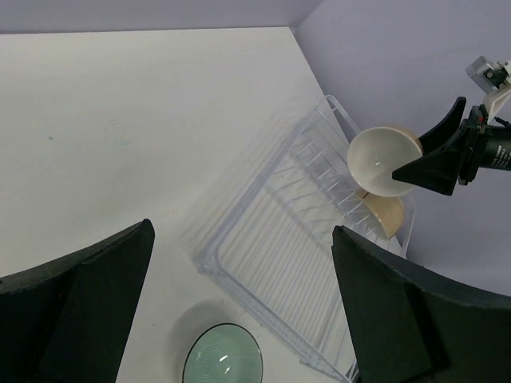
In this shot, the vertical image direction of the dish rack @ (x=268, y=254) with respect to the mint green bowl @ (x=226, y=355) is up.
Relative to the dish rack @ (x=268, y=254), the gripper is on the left.
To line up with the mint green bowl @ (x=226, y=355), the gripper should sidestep left.
